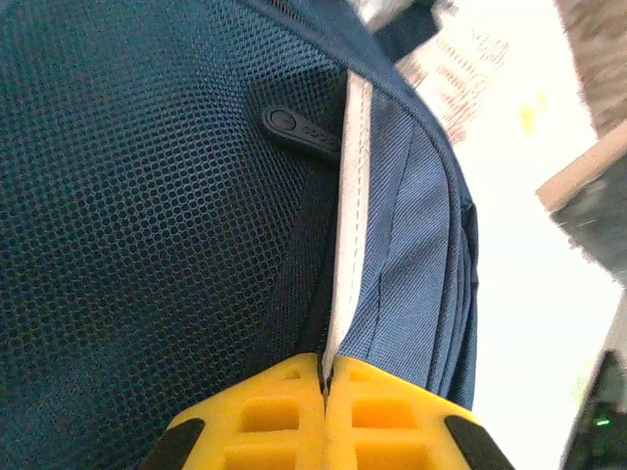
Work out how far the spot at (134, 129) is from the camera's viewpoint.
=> It's about 10.6 cm away.
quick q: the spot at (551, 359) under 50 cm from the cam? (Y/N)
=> Y
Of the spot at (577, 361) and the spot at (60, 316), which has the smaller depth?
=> The spot at (60, 316), it seems.
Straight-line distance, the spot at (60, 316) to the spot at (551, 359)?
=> I'd say 43.5 cm.
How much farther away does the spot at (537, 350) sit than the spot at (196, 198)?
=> About 26.1 cm further away.
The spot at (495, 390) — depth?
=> 32.4 cm or so.
